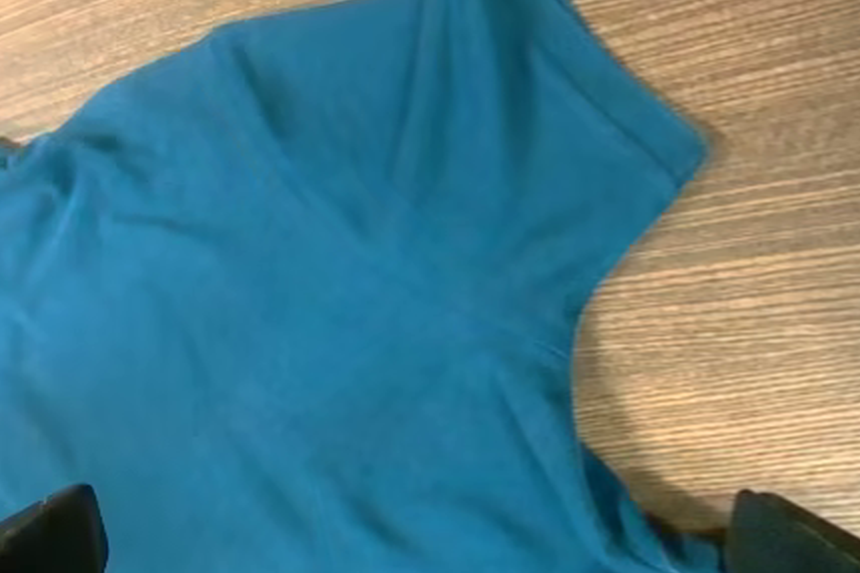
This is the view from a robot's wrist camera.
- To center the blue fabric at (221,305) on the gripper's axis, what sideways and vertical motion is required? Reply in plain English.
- It's 0.105 meters left and 0.073 meters down.
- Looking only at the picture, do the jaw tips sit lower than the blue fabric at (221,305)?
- Yes.
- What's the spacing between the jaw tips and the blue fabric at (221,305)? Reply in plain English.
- I'd put it at 0.250 meters.
